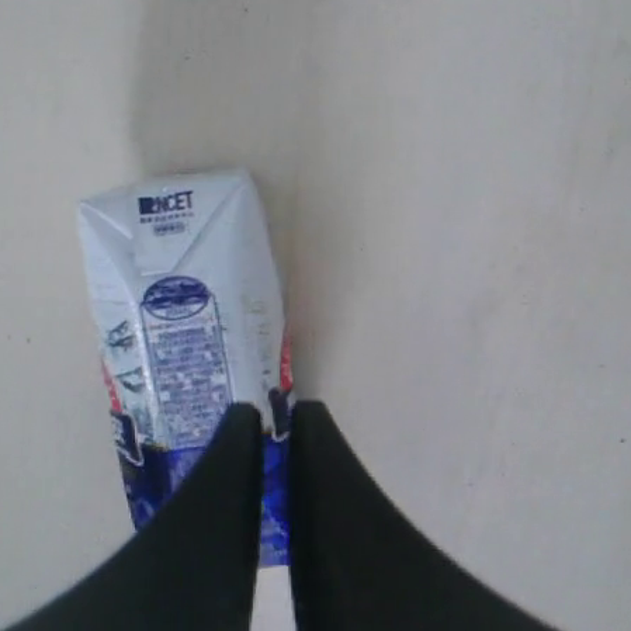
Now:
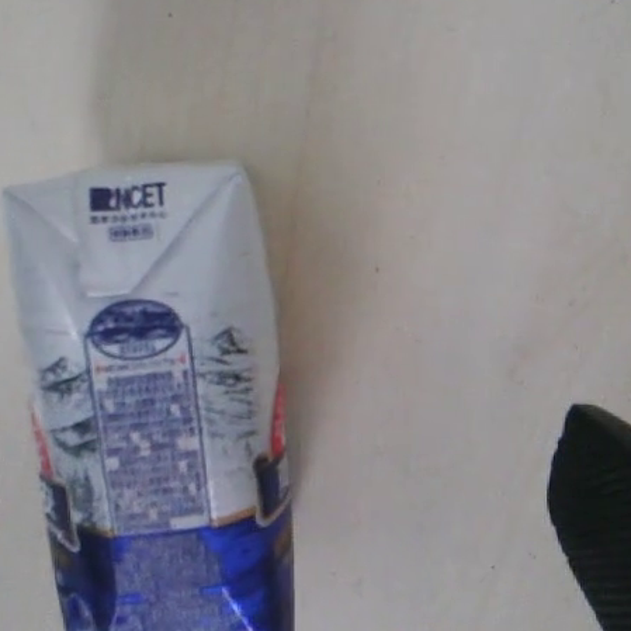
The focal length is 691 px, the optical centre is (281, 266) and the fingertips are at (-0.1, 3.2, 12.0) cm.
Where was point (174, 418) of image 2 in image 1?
[208, 361]
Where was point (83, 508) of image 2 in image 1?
[145, 430]
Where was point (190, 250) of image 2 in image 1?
[212, 239]
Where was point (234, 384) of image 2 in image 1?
[250, 336]
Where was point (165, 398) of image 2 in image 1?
[200, 347]
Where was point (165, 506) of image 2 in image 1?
[204, 426]
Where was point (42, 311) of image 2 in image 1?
[109, 287]
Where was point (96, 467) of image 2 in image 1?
[153, 399]
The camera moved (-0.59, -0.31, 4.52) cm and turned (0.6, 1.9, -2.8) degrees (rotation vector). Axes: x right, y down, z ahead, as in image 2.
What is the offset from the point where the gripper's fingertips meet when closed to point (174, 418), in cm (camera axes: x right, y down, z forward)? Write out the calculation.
Same point in image 1: (208, 361)
Lens distortion: small
Corrected for the turn = (208, 361) rotated by (-0.6, -1.9, 2.8) degrees = (180, 365)
Parallax in y = 365 − 418 = -53 px
Pixels from centre = 365 − 266 = 99 px
Depth = (focal length × move down − pixels from centre × move ahead) / parallax = (691 × (-0.31) − 99 × 4.52) / (-53) = (-214.21 − 447.48) / (-53) = -661.69 / (-53) = 12.5 cm
Right of the camera = (x − centre x) × depth / focal length = (174 − 281) × 12.5 / 691 = -1.9 cm
Down from the camera = (y − centre y) × depth / focal length = (418 − 266) × 12.5 / 691 = 2.7 cm
Offset = (right, down, depth) − fingertips = (-1.9, 2.7, 12.5) − (-0.1, 3.2, 12.0) = (-1.8, -0.5, 0.5) cm
Between the fingers? maybe
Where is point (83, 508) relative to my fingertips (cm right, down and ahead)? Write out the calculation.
Same point in image 1: (145, 430)
Lens distortion: small
Corrected for the turn = (145, 430) rotated by (-0.6, -1.9, 2.8) degrees = (113, 431)
Parallax in y = 431 − 508 = -77 px
Pixels from centre = 431 − 266 = 165 px
Depth = (focal length × move down − pixels from centre × move ahead) / parallax = (691 × (-0.31) − 165 × 4.52) / (-77) = (-214.21 − 745.8) / (-77) = -960.01 / (-77) = 12.5 cm
Right of the camera = (x − centre x) × depth / focal length = (83 − 281) × 12.5 / 691 = -3.6 cm
Down from the camera = (y − centre y) × depth / focal length = (508 − 266) × 12.5 / 691 = 4.4 cm
Offset = (right, down, depth) − fingertips = (-3.6, 4.4, 12.5) − (-0.1, 3.2, 12.0) = (-3.5, 1.2, 0.5) cm
Between the fingers? maybe
